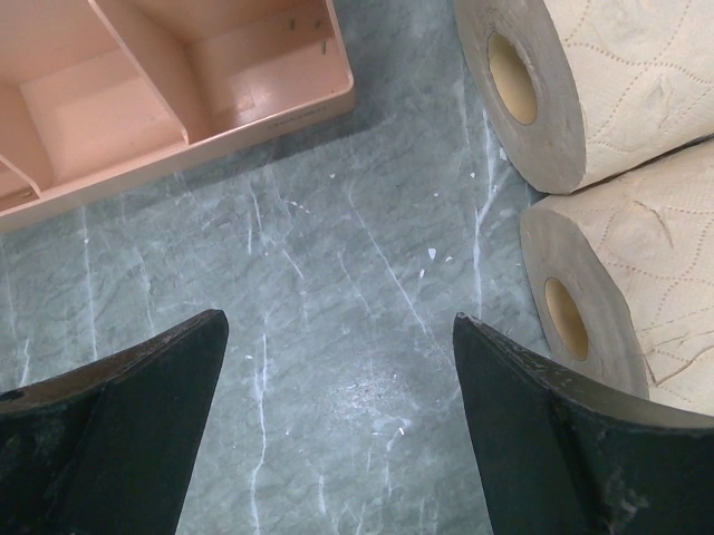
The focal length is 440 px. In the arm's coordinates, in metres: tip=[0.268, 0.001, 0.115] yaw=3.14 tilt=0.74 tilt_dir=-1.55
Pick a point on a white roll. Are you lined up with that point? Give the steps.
White roll: at (594, 88)
Going straight down, the gripper lands at: (366, 278)
Offset right in the image: about 0.077 m
Offset up in the image: about 0.078 m
Image right, in the arm's axes = (cos(yaw), sin(yaw)) = (cos(3.14), sin(3.14)) = (-1.000, 0.002)
Image up, in the arm's axes = (-sin(yaw), cos(yaw)) = (-0.002, -1.000)
Move = offset right * image right + offset up * image up = 0.077 * (-1.000, 0.002) + 0.078 * (-0.002, -1.000) = (-0.077, -0.078) m
New position = tip + move = (0.268, 0.001) + (-0.077, -0.078) = (0.191, -0.077) m
Distance to move = sqrt((-0.077)^2 + (-0.078)^2) = 0.110 m
Lined up (within 0.02 m)? 0.110 >= 0.02, so no
